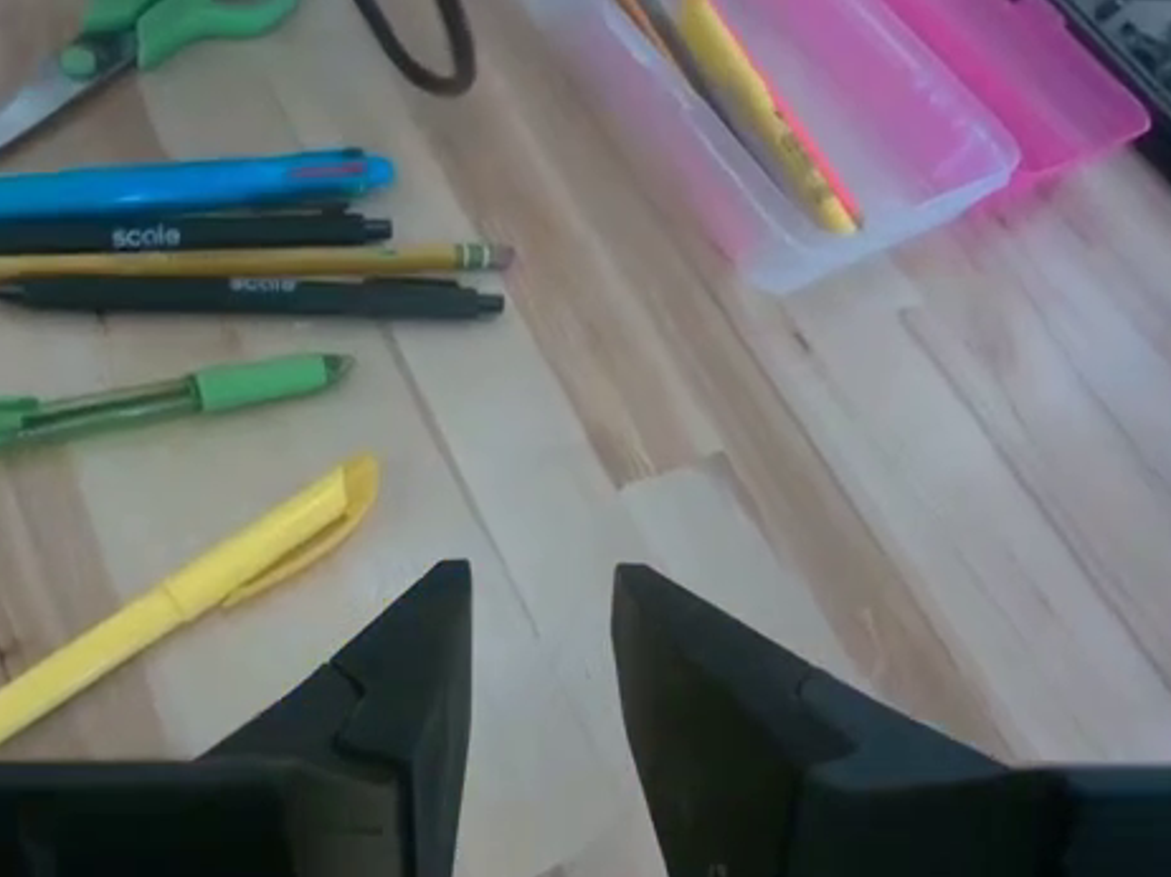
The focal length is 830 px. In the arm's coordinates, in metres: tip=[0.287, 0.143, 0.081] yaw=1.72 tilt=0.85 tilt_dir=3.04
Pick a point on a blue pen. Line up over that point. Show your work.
Blue pen: at (338, 176)
Spot straight below the gripper: (389, 712)
Offset right in the image ≈ -0.024 m
Offset up in the image ≈ 0.160 m
Image right, in the arm's axes = (cos(yaw), sin(yaw)) = (cos(1.72), sin(1.72)) = (-0.149, 0.989)
Image up, in the arm's axes = (-sin(yaw), cos(yaw)) = (-0.989, -0.149)
Move = offset right × image right + offset up × image up = -0.024 × (-0.149, 0.989) + 0.160 × (-0.989, -0.149) = (-0.155, -0.048) m
Goal = tip + move = (0.287, 0.143) + (-0.155, -0.048) = (0.132, 0.095) m
Distance to move = √((-0.155)² + (-0.048)²) = 0.162 m
Lined up already (within 0.02 m)? 0.162 ≥ 0.02, so no
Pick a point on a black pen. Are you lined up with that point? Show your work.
Black pen: at (381, 297)
Spot straight below the gripper: (389, 712)
Offset right in the image ≈ -0.009 m
Offset up in the image ≈ 0.118 m
Image right, in the arm's axes = (cos(yaw), sin(yaw)) = (cos(1.72), sin(1.72)) = (-0.149, 0.989)
Image up, in the arm's axes = (-sin(yaw), cos(yaw)) = (-0.989, -0.149)
Move = offset right × image right + offset up × image up = -0.009 × (-0.149, 0.989) + 0.118 × (-0.989, -0.149) = (-0.115, -0.026) m
Goal = tip + move = (0.287, 0.143) + (-0.115, -0.026) = (0.172, 0.117) m
Distance to move = √((-0.115)² + (-0.026)²) = 0.118 m
Lined up (within 0.02 m)? 0.118 ≥ 0.02, so no
